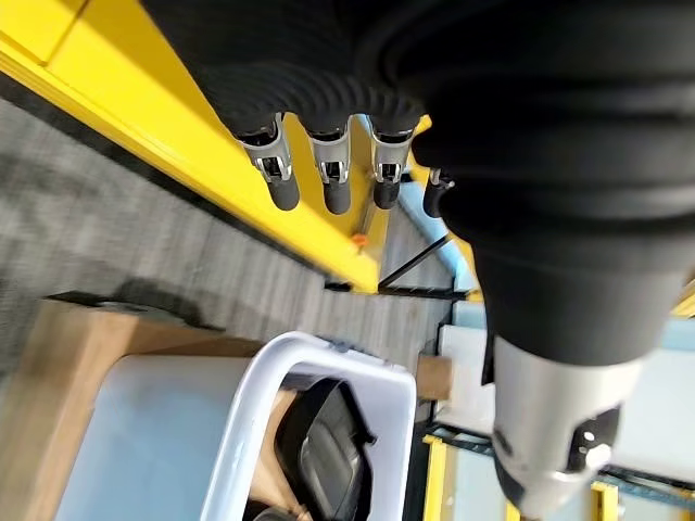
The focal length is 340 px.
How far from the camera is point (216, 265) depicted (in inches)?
28.26

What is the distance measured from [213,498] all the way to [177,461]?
81mm

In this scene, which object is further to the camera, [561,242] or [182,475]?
[182,475]

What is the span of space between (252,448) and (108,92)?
402 millimetres

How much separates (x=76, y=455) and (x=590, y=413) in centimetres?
49.9

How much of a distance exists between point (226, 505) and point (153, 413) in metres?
0.152

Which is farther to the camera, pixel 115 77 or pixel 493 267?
pixel 115 77

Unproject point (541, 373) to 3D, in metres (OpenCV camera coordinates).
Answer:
(0.036, 0.018, 0.066)

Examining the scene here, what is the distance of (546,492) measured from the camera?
0.262 ft

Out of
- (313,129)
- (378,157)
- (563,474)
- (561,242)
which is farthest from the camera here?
(378,157)

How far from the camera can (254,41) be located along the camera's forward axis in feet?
0.218

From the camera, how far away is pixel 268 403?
10.29 inches

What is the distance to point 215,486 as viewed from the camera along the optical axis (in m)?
0.233

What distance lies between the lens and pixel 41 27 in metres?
0.319

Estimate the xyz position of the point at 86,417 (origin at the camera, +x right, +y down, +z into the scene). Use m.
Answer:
(-0.304, 0.154, 0.383)

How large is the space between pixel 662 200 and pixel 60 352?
54.3 cm

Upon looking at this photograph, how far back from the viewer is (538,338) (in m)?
0.062

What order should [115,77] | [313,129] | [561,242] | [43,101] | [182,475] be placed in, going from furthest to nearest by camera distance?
[43,101] → [115,77] → [182,475] → [313,129] → [561,242]

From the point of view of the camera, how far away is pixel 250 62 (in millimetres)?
72

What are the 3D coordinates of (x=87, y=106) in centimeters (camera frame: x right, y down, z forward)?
(-28.3, -18.3, 35.6)

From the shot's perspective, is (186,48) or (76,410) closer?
(186,48)

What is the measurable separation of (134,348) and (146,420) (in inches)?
5.13

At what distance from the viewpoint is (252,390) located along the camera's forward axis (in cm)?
25.5
